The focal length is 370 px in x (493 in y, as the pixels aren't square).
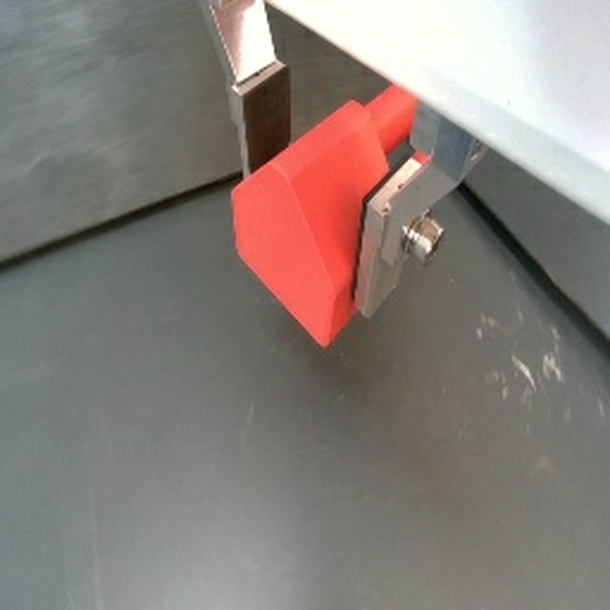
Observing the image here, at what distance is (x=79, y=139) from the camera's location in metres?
0.231

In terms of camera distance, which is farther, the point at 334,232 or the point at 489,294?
the point at 489,294

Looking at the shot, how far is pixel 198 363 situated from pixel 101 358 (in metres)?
0.054

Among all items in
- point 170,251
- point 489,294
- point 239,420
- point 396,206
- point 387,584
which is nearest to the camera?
point 396,206

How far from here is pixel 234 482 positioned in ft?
0.542

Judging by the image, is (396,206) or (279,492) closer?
(396,206)

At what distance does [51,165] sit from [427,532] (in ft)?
0.846

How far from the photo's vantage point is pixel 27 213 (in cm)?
22.7

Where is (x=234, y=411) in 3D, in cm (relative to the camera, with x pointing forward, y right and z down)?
(18.2, -3.1, 3.9)

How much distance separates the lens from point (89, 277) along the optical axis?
0.227 meters

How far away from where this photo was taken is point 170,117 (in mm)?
244

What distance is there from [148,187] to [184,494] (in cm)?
15.5

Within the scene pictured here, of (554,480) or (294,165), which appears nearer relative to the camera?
(294,165)

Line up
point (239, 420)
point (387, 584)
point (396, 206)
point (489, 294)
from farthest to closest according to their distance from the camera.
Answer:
point (489, 294), point (239, 420), point (387, 584), point (396, 206)

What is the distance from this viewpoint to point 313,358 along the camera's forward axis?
196mm

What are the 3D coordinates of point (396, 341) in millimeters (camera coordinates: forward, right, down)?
(200, 53, 15)

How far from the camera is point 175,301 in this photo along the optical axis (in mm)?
216

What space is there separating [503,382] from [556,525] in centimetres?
5.2

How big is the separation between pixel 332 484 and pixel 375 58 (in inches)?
5.15

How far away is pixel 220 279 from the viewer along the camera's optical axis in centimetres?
22.4

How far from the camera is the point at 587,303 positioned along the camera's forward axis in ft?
0.634

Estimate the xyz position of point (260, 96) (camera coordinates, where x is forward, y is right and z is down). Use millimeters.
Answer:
(131, -13, -55)

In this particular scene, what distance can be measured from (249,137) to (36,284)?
17.0 centimetres
